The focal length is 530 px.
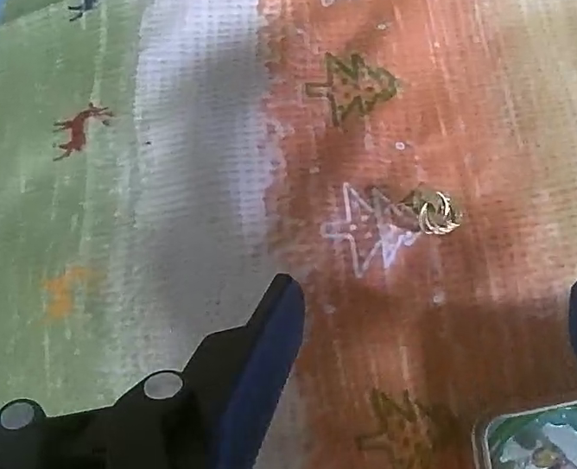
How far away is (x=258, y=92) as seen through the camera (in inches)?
9.07

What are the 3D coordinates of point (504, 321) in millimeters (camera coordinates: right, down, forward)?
(80, 35, 189)

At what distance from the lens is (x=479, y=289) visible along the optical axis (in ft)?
0.64

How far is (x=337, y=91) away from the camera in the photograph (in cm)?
22.6

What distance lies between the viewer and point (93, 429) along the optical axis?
0.09 m

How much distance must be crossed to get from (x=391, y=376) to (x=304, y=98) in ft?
0.40

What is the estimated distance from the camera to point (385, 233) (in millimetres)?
204

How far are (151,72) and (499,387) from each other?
207 mm

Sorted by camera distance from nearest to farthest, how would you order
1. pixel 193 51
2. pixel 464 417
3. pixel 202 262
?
pixel 464 417, pixel 202 262, pixel 193 51

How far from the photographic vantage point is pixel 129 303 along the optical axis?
0.703 feet

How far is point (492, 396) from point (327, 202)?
0.10 meters

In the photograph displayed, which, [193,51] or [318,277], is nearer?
[318,277]

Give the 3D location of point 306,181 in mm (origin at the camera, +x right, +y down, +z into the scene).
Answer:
(7, -21, 214)

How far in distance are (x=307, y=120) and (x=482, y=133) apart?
7.5cm

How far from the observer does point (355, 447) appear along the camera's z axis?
181mm

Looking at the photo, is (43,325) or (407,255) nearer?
(407,255)

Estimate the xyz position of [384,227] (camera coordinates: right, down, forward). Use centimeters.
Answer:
(3.7, -0.3, 20.5)

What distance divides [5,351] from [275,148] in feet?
0.53

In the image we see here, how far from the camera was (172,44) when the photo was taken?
0.25 m

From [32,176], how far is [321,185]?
14.8 cm

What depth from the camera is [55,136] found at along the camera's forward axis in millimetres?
248

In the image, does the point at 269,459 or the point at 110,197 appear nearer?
the point at 269,459

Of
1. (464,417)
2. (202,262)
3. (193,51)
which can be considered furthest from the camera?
(193,51)
